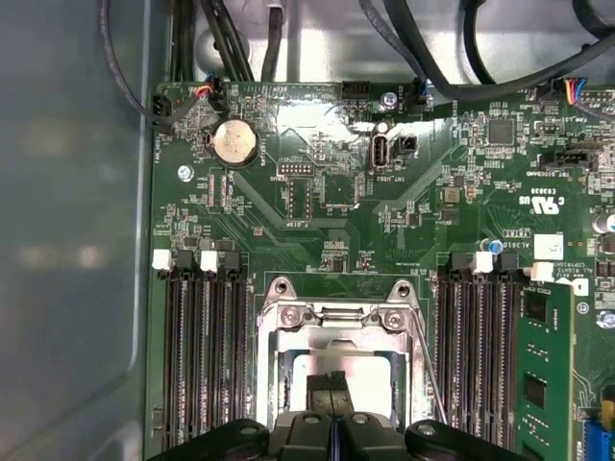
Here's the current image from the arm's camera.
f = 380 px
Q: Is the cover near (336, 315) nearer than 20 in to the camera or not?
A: yes
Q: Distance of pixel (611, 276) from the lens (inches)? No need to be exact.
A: about 7 in
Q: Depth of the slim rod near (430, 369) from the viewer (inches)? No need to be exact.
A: about 7 in
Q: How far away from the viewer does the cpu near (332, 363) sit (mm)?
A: about 167 mm
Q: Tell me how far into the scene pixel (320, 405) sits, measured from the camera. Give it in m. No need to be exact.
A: about 0.13 m
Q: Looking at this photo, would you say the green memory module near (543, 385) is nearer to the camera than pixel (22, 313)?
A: no
